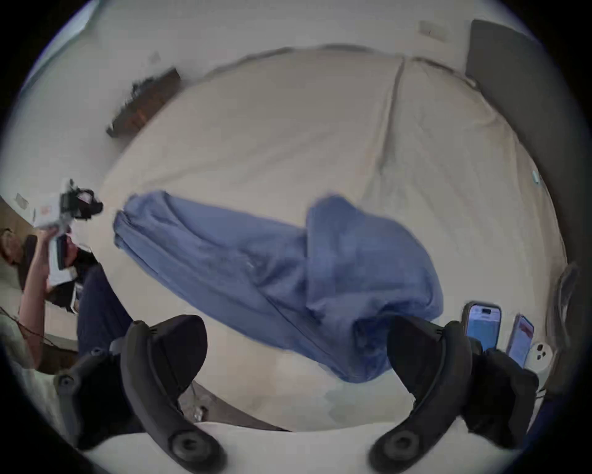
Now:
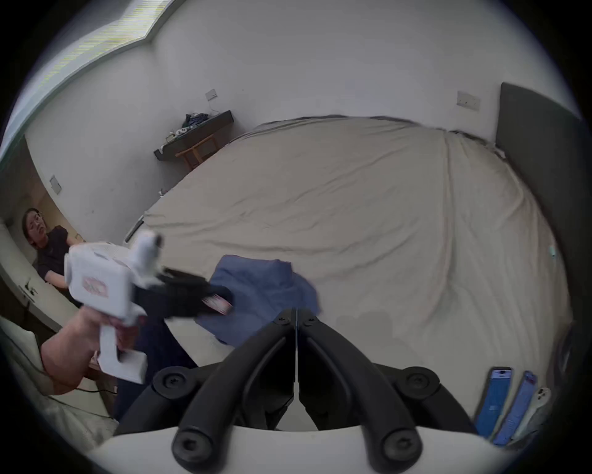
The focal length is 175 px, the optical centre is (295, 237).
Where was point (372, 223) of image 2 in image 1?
[290, 125]
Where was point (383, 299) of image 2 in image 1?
[290, 195]
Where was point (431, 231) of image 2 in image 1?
[364, 125]
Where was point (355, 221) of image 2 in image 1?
[270, 127]
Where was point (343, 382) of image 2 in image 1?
on the gripper
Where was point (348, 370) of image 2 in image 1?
on the gripper
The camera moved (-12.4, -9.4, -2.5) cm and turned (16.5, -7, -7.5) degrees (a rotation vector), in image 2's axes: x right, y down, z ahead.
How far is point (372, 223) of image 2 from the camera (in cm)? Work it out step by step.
Same point in image 1: (290, 125)
Lens distortion: too large to triangulate
Depth by eye ≈ 38.0 cm
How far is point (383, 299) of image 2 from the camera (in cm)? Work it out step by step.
Same point in image 1: (290, 195)
Lens distortion: too large to triangulate
Depth by eye ≈ 26.5 cm
